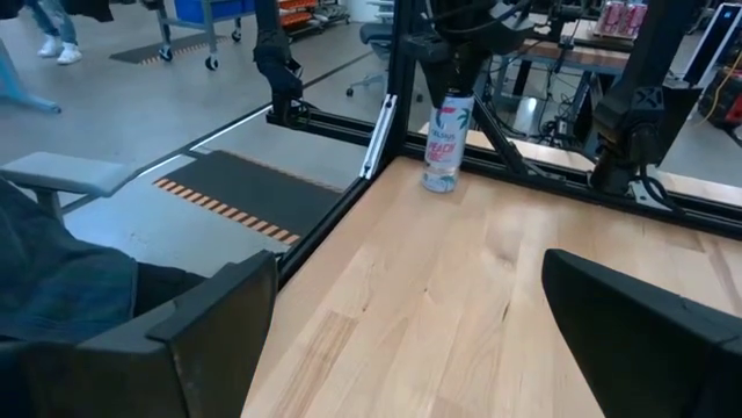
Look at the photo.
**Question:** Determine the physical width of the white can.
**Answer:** about 5.4 cm

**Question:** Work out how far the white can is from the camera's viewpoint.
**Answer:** about 53.4 cm

